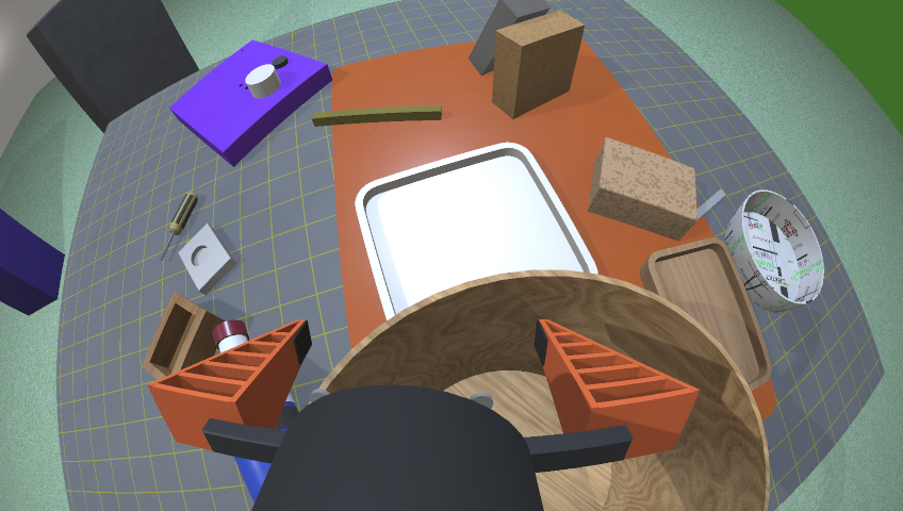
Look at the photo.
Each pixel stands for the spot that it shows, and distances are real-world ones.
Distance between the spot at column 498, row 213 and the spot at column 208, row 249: 29 centimetres
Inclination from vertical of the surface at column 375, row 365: 2°
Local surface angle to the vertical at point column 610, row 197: 1°
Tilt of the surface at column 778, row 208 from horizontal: 84°
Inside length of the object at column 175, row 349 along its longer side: 6 centimetres
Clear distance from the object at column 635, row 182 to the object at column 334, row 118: 17 centimetres
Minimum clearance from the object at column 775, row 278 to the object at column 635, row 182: 6 centimetres
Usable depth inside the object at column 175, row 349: 3 centimetres
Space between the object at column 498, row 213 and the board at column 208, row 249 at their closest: 14 centimetres
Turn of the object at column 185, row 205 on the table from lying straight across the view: 77°
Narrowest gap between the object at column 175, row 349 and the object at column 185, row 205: 8 centimetres
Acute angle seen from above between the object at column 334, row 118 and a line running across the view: 2°
